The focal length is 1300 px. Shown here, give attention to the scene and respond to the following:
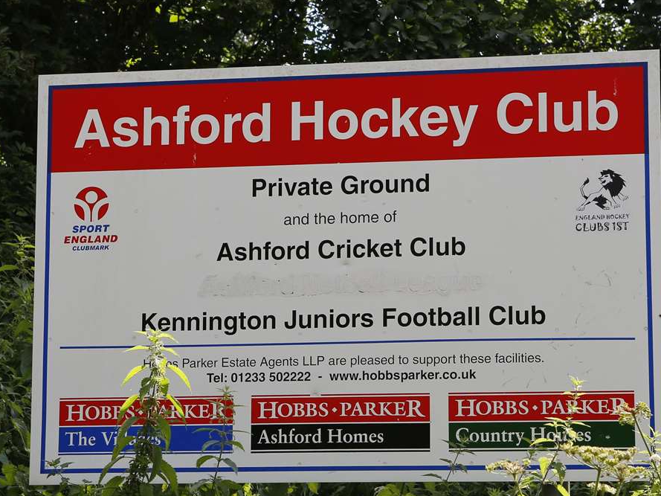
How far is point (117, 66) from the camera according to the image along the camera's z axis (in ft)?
36.0

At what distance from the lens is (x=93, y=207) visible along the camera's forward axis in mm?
4343

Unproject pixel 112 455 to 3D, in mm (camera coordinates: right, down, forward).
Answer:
(-650, 619, 3866)

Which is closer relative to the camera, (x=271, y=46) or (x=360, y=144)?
(x=360, y=144)

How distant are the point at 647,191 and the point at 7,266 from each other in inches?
108

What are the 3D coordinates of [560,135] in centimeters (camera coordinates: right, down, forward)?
(74, -36, 421)

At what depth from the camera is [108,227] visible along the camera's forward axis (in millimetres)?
4323

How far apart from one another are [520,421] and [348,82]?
4.07 ft

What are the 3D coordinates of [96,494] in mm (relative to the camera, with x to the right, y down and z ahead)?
(-753, 794, 4165)

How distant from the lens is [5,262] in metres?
7.88

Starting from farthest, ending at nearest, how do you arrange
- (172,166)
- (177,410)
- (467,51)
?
(467,51)
(172,166)
(177,410)

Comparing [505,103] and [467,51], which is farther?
[467,51]

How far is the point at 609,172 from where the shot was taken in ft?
13.7

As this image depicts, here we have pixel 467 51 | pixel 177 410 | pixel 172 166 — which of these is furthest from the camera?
pixel 467 51

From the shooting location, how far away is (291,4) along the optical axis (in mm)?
10685

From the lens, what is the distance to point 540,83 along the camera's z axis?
4250 millimetres

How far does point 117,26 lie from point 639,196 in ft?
25.4

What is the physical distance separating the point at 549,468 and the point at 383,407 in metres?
0.70

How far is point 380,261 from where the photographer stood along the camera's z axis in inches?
165

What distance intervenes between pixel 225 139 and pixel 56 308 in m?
0.79

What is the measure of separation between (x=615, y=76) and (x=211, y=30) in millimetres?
7374

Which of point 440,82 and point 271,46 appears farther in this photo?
point 271,46

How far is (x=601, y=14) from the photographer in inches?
632
